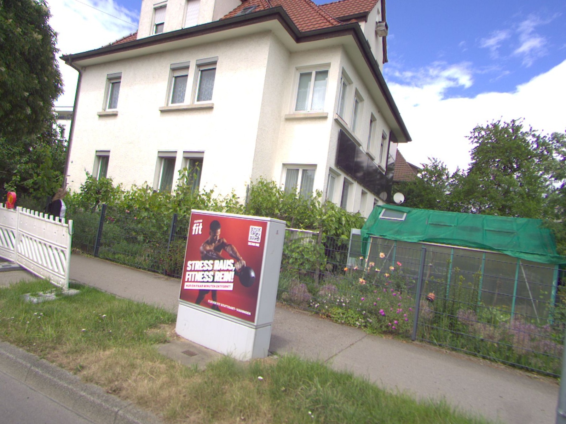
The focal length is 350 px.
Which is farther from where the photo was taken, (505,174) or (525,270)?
(505,174)

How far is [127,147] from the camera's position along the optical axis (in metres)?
13.4

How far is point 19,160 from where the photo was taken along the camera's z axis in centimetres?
1575

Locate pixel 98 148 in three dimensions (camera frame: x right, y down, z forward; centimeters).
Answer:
(-761, -253, 1422)

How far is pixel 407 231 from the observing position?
29.0 ft

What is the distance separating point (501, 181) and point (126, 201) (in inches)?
703

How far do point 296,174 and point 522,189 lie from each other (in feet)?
40.6

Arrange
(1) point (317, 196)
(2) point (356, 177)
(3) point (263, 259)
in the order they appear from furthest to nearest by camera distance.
(2) point (356, 177), (1) point (317, 196), (3) point (263, 259)

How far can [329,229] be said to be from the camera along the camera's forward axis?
1050 centimetres

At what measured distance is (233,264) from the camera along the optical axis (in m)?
3.57

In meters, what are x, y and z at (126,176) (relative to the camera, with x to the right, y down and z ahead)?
(-6.00, -1.32, 13.20)

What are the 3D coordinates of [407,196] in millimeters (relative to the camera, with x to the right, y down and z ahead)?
(7498, -874, 21411)

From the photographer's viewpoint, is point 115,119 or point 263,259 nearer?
point 263,259

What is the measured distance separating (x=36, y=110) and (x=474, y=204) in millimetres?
20041

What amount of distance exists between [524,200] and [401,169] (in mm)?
12761

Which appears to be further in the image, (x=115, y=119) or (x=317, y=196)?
(x=115, y=119)

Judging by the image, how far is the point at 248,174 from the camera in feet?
34.7

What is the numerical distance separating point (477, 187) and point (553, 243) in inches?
508

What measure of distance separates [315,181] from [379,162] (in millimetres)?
6703

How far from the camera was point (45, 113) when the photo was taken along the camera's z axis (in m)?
9.09

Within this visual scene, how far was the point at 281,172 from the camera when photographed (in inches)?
456

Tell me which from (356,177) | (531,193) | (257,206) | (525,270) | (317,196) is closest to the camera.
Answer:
(525,270)

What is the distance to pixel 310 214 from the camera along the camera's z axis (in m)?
10.7
